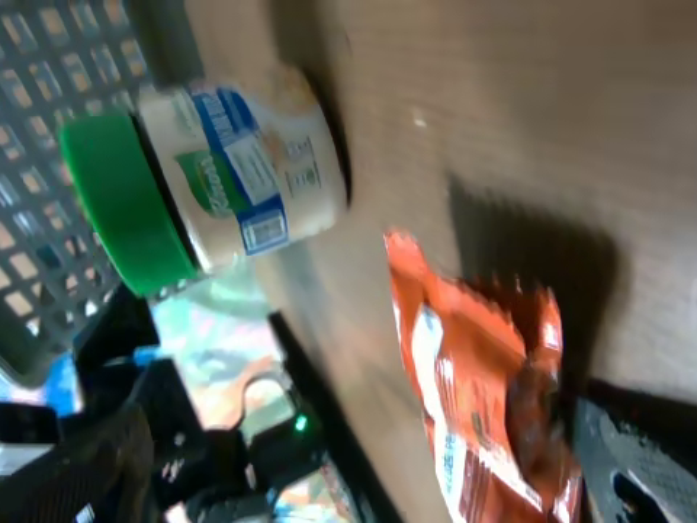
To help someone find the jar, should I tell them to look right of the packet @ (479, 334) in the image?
no
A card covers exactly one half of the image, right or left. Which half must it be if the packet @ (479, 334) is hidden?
right
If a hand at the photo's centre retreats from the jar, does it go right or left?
right
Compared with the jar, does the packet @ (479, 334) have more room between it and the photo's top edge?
yes
